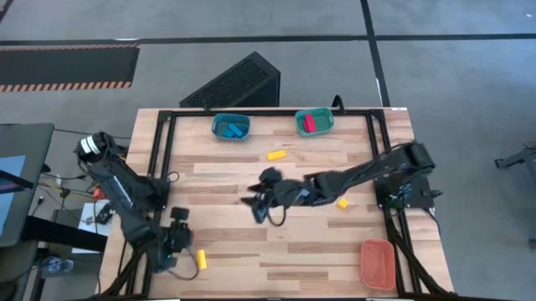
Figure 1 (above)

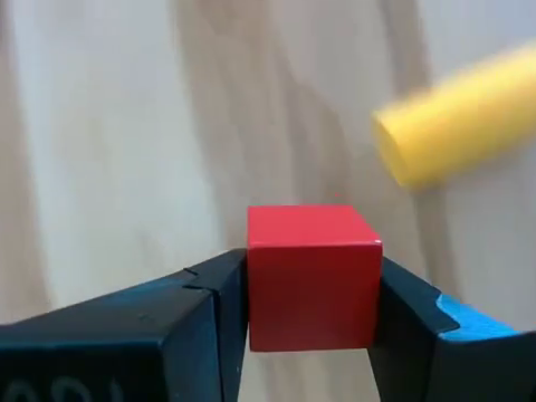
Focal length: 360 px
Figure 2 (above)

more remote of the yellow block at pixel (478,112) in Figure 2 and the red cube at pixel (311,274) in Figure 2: the yellow block
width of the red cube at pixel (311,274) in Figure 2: 1.2 inches
